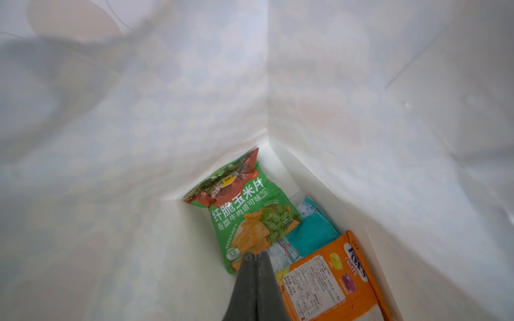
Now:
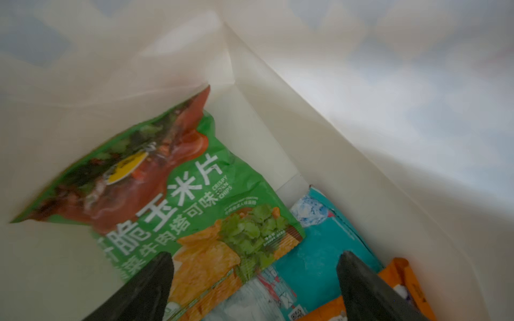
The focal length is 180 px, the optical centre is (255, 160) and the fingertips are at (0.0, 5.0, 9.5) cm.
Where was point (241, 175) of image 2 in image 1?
[271, 188]
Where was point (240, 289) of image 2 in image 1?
[269, 248]
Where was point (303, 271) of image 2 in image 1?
[302, 239]
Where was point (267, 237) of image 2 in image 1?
[283, 221]
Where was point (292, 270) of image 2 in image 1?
[296, 239]
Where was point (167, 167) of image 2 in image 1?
[244, 182]
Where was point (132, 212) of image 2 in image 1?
[230, 198]
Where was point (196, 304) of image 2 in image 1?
[247, 253]
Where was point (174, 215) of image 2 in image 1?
[243, 203]
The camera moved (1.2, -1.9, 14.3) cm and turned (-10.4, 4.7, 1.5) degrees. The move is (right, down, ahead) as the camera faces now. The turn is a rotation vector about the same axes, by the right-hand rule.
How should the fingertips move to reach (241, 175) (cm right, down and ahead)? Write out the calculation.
In image 1: (271, 188)
Lens distortion: small, but non-square pixels can throw off triangulation
Depth ≈ 12.1 cm
Right of the camera = (x − centre x) × depth ÷ focal length = (241 − 255) × 12.1 ÷ 180 = -0.9 cm
Down from the camera = (y − centre y) × depth ÷ focal length = (175 − 160) × 12.1 ÷ 180 = 1.0 cm
Offset = (right, down, depth) − fingertips = (-0.9, 1.0, 12.1) − (0.0, 5.0, 9.5) = (-0.9, -4.0, 2.6) cm
Is that point where the fingertips would close? no
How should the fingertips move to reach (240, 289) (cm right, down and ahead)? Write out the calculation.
In image 1: (269, 248)
Lens distortion: small
With the camera's turn undone = (269, 248) rotated by (10.4, -4.7, -1.5) degrees = (255, 210)
Shift in y = 210 − 289 = -79 px
Pixels from centre = 210 − 160 = 50 px
Depth = (focal length × move down − pixels from centre × move ahead) ÷ shift = (180 × (-1.9) − 50 × 14.3) ÷ (-79) = (-342 − 715) ÷ (-79) = -1057 ÷ (-79) = 13.4 cm
Right of the camera ≈ -1.1 cm
Down from the camera ≈ 9.1 cm
Offset = (right, down, depth) − fingertips = (-1.1, 9.1, 13.4) − (0.0, 5.0, 9.5) = (-1.1, 4.1, 3.9) cm
Is that point where the fingertips would close? no
